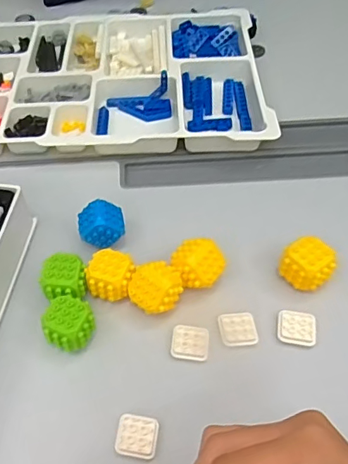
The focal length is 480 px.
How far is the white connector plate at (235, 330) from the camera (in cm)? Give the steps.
Edges: (218, 329), (256, 329)
Physical size ≈ 3.0 cm
Size in the image = 256 - 218 = 38 px
Depth = focal length · physical size / size in the image = 480 · 3.0 / 38 = 37.9 cm
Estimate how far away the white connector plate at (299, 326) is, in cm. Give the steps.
Edges: (277, 328), (316, 328)
Physical size ≈ 3.1 cm
Size in the image = 316 - 277 = 39 px
Depth = focal length · physical size / size in the image = 480 · 3.1 / 39 = 38.2 cm
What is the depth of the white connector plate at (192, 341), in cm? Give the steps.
Edges: (170, 344), (209, 344)
Physical size ≈ 3.0 cm
Size in the image = 209 - 170 = 39 px
Depth = focal length · physical size / size in the image = 480 · 3.0 / 39 = 36.9 cm
